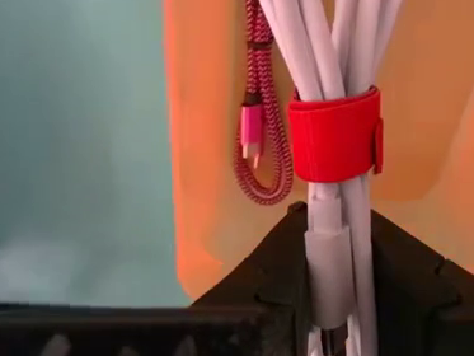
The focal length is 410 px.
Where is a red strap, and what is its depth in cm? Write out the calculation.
Location: (337, 126)
Endpoints: (291, 141), (381, 131)
Apparent size = sqrt((381 - 291)**2 + (141 - 131)**2) = 91 px
True size ~ 1.8 cm
Distance from the camera = focal length * true size / apparent size = 410 * 1.8 / 91 = 8.1 cm
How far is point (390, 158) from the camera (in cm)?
21.0
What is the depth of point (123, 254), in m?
0.244
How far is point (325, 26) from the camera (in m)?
0.077
